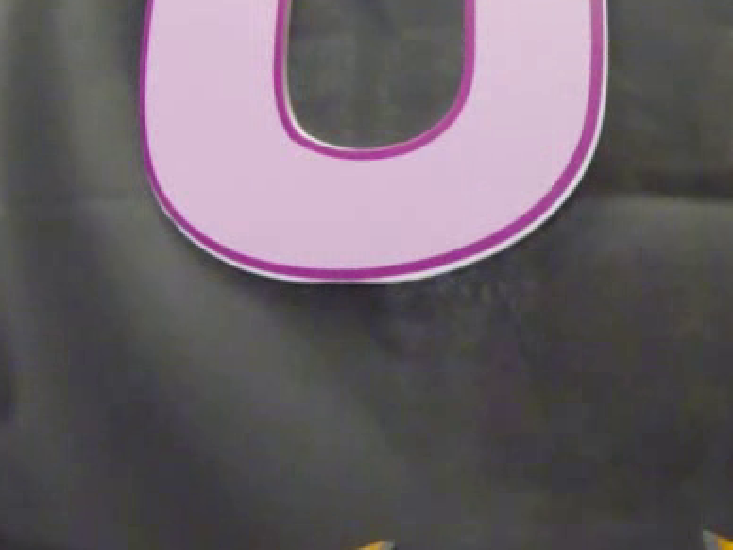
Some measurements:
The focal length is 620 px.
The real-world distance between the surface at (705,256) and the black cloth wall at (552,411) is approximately 122 mm.
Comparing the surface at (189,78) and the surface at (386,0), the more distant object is the surface at (189,78).
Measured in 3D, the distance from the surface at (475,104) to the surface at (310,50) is 102 mm.
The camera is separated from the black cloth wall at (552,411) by 304 mm.
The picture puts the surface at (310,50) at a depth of 324 mm.
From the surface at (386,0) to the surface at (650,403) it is 283 mm.
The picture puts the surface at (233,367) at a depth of 364 mm.
